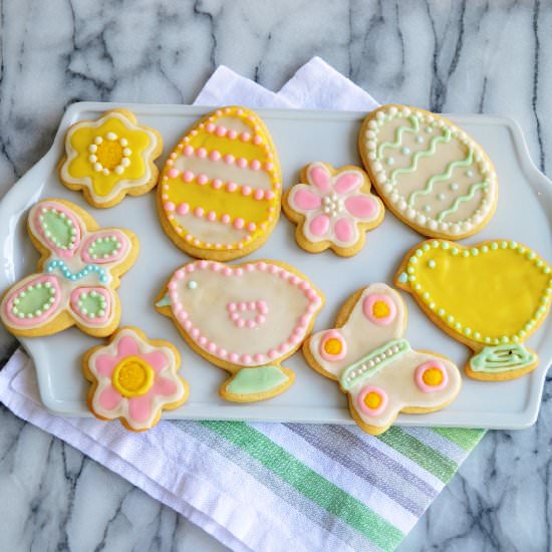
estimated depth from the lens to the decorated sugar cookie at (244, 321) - 658 millimeters
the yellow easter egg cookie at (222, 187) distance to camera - 670 millimeters
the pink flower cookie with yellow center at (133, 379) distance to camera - 656 millimeters
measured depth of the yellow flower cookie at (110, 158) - 676 millimeters
